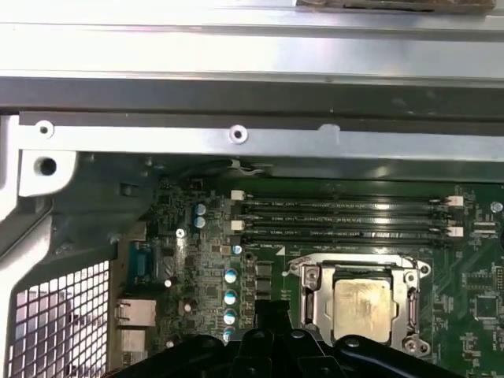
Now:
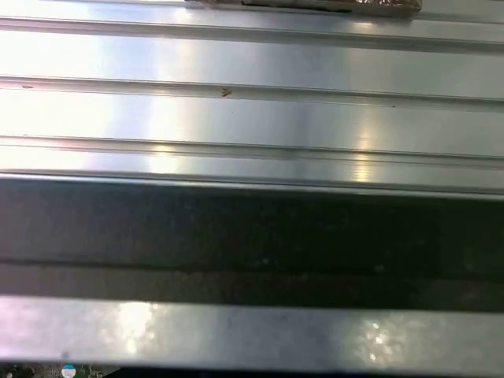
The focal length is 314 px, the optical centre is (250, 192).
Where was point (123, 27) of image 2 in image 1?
[245, 28]
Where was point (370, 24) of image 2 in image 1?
[449, 21]
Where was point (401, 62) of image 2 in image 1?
[475, 52]
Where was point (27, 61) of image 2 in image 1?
[168, 56]
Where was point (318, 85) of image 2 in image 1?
[406, 73]
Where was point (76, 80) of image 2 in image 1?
[208, 71]
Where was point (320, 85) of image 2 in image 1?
[408, 73]
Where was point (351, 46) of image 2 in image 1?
[433, 40]
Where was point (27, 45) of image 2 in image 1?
[169, 43]
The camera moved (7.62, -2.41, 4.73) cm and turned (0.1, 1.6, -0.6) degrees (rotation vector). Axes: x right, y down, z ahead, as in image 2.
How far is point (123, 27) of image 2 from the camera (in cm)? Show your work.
In image 1: (245, 28)
Lens distortion: small
Corrected for the turn = (245, 28) rotated by (-0.1, -1.6, 0.6) degrees = (238, 28)
Disparity in x = 238 - 123 = 115 px
Pixels from centre = 238 - 250 = -12 px
Depth = (focal length * move right - pixels from centre * move ahead) / disparity = (314 * 7.62 - (-12) * 4.73) / 115 = (2392.68 - (-56.76)) / 115 = 2449.44 / 115 = 21.3 cm
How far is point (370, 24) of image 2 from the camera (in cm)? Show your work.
In image 1: (449, 21)
Lens distortion: small
Corrected for the turn = (449, 21) rotated by (-0.1, -1.6, 0.6) degrees = (438, 27)
Disparity in x = 438 - 370 = 68 px
Pixels from centre = 438 - 250 = 188 px
Depth = (focal length * move right - pixels from centre * move ahead) / disparity = (314 * 7.62 - 188 * 4.73) / 68 = (2392.68 - 889.24) / 68 = 1503.44 / 68 = 22.1 cm
